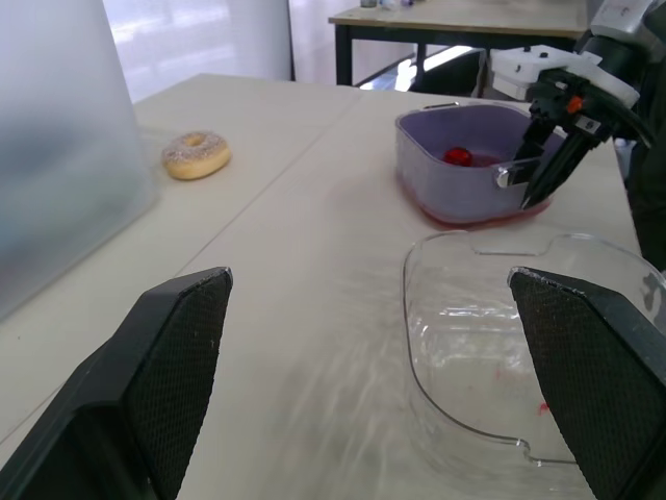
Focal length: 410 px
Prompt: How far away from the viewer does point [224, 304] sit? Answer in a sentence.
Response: I'd say 3.7 in.

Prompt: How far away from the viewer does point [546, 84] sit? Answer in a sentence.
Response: I'd say 11.8 in.

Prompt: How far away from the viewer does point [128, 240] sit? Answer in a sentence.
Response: I'd say 16.4 in.

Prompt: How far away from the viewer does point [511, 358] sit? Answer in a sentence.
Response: I'd say 11.1 in.

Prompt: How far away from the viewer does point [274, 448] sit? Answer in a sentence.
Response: I'd say 9.5 in.

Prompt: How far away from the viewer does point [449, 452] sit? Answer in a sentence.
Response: I'd say 9.3 in.

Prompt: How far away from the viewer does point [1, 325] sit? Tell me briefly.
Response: Around 13.0 in.

